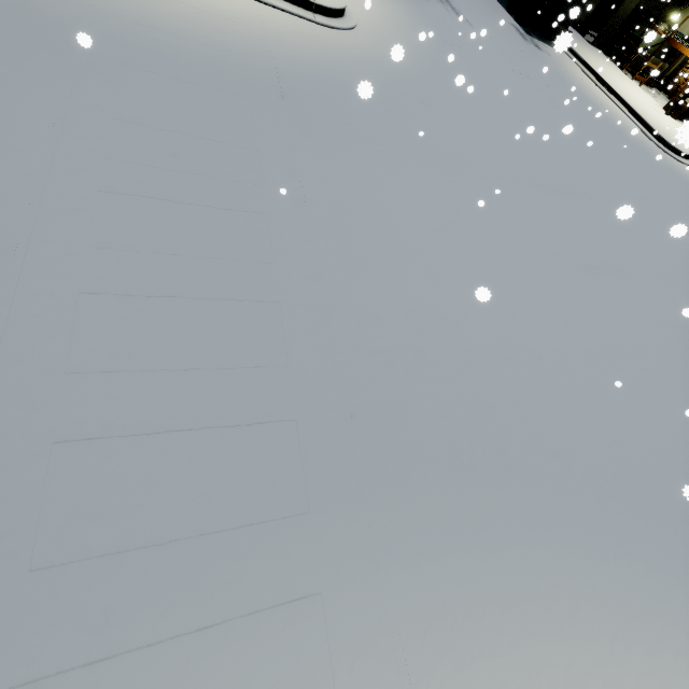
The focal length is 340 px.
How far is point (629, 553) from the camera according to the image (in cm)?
391

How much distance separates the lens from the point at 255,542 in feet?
8.93

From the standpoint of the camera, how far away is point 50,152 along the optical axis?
3875 mm

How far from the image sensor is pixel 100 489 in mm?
2547

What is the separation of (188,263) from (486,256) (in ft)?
15.5

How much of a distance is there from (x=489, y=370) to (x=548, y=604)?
2.50 meters

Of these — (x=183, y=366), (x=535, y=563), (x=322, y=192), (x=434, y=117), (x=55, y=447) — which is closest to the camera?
(x=55, y=447)

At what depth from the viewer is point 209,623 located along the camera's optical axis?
2.39m

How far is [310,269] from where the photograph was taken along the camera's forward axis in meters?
4.36

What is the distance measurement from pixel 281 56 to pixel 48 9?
374 cm

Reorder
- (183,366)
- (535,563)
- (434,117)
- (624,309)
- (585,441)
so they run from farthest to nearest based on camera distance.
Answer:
(434,117), (624,309), (585,441), (535,563), (183,366)

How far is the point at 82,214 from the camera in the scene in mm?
3623

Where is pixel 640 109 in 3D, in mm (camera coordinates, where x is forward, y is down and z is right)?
(16875, -11522, 14476)

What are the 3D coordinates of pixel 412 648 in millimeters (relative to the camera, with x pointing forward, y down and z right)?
(2730, 2410, 542)

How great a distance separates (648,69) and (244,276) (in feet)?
119

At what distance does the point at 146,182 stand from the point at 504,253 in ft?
18.6

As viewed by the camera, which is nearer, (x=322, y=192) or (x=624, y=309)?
(x=322, y=192)

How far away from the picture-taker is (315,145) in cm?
583

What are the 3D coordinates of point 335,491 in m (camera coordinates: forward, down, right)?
(3.13, 1.34, -0.08)

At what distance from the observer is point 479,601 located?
3.09 meters

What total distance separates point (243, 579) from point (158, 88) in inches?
253

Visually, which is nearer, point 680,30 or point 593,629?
point 593,629

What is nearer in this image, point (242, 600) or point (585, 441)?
point (242, 600)
